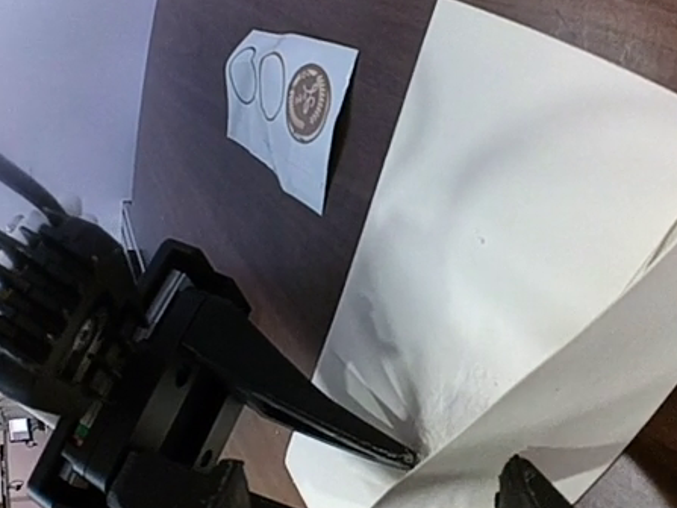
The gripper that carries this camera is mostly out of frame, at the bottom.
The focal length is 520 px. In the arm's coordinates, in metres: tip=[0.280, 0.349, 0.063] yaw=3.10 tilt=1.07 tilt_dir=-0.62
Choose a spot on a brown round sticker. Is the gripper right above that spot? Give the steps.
Brown round sticker: pixel (308, 96)
Going straight down, the gripper lands at: (443, 468)
Offset right in the picture: about -0.101 m
Offset up in the picture: about 0.113 m
Picture right, in the arm's axes = (cos(yaw), sin(yaw)) = (cos(3.10), sin(3.10)) = (-0.999, 0.042)
Picture up, in the arm's axes = (-sin(yaw), cos(yaw)) = (-0.042, -0.999)
Move = offset right * picture right + offset up * picture up = -0.101 * (-0.999, 0.042) + 0.113 * (-0.042, -0.999) = (0.096, -0.117) m
Goal = tip + move = (0.280, 0.349) + (0.096, -0.117) = (0.376, 0.232) m
Length of the move = sqrt(0.096^2 + (-0.117)^2) = 0.151 m
Lined up (within 0.02 m)? 0.151 >= 0.02, so no
